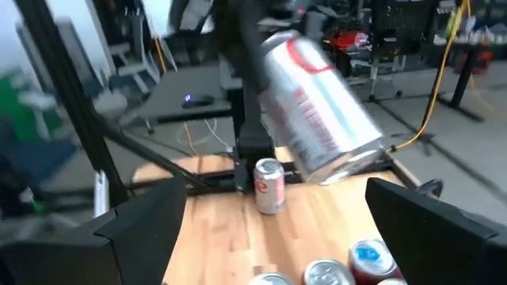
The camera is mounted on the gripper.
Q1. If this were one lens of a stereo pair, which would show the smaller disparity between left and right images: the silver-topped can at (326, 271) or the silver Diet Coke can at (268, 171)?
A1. The silver Diet Coke can

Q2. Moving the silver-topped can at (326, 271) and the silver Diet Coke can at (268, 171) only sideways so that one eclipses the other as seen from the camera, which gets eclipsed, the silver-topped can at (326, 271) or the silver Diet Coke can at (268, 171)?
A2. The silver Diet Coke can

